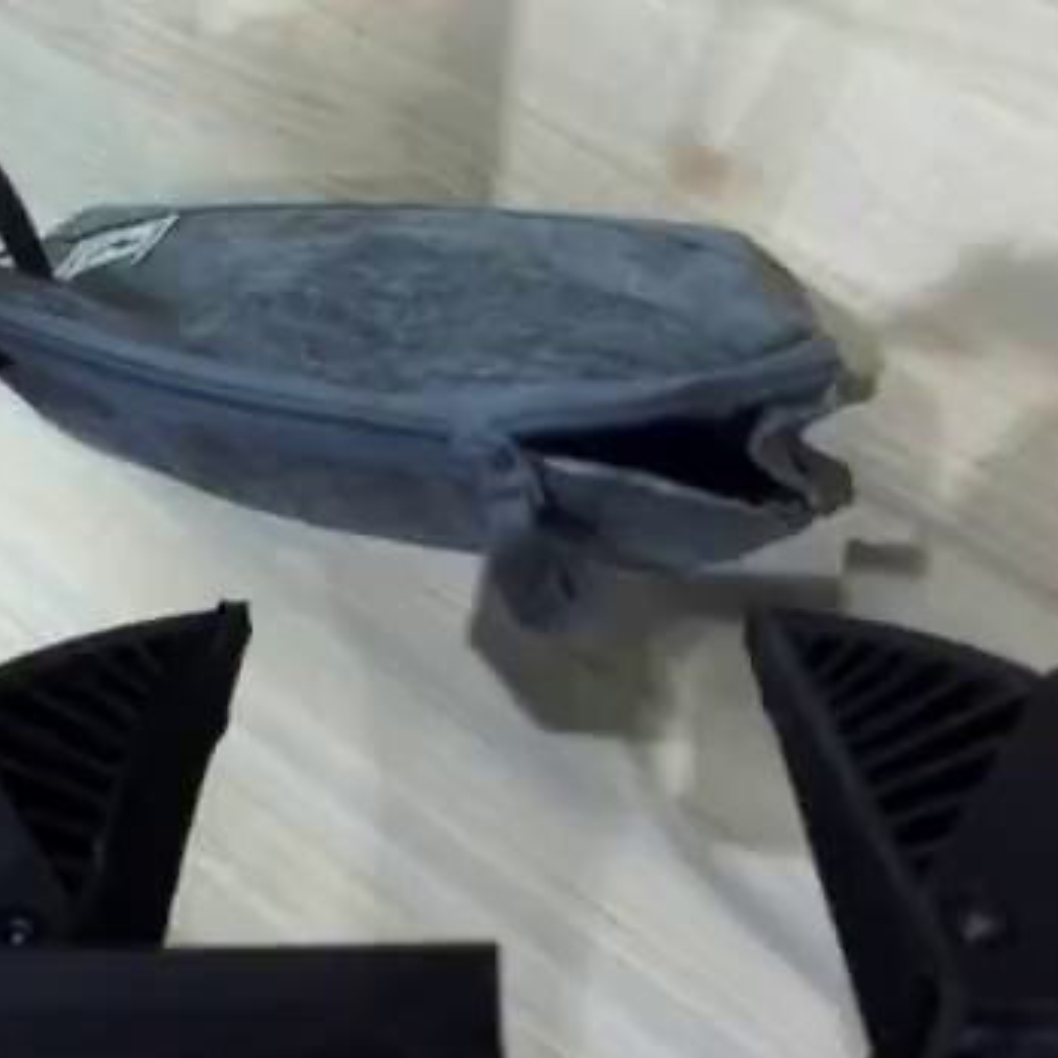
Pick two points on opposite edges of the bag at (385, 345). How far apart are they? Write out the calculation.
True size ≈ 7.4 cm
Edge pixels: (373, 534), (395, 206)
Apparent size = √((395 − 373)² + (534 − 206)²) = 329 px
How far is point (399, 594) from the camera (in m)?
0.33
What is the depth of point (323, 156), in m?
0.31
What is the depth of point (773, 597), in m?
0.28
